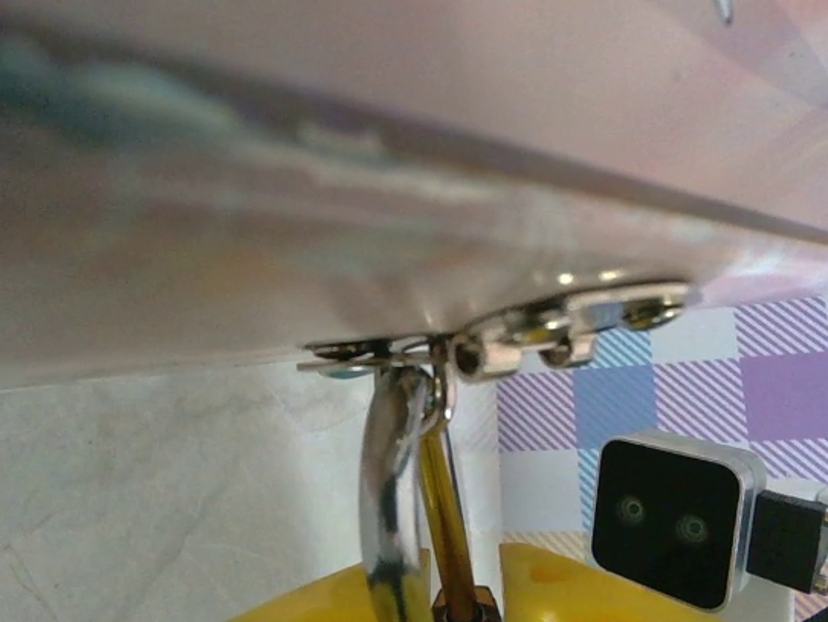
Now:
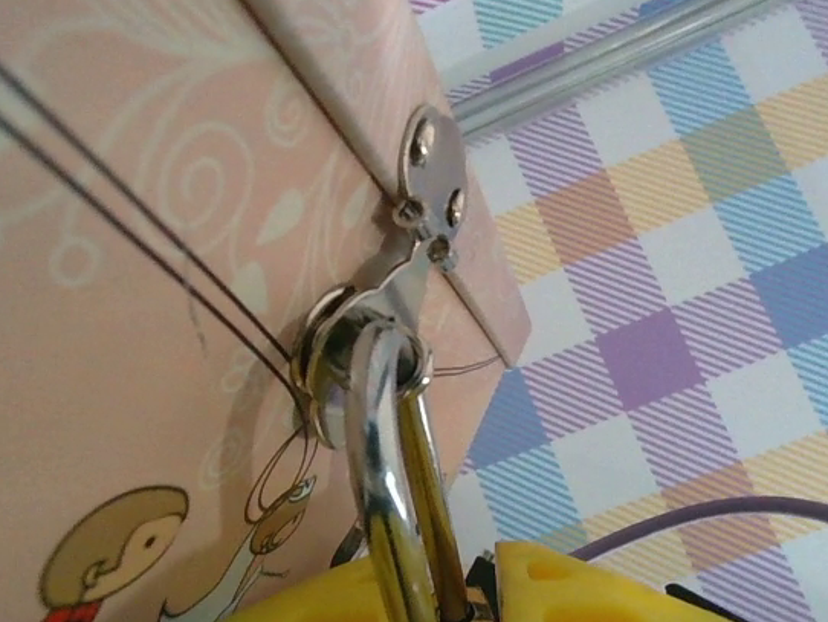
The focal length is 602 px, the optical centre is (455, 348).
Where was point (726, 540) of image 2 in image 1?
hidden
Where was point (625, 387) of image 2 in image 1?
[755, 416]
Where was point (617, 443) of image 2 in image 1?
hidden
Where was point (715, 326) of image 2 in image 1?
out of view
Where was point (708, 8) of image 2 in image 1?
out of view
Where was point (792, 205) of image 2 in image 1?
out of view
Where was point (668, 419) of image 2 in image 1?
[790, 462]
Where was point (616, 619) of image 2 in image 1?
on the gripper
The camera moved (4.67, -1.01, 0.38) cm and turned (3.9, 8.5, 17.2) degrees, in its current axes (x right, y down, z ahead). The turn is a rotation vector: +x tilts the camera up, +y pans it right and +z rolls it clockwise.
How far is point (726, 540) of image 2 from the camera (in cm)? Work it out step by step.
In image 1: hidden, so can't triangulate
Depth ≈ 60.9 cm
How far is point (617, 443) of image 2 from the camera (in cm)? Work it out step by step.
In image 1: hidden, so can't triangulate
Depth ≈ 64.3 cm
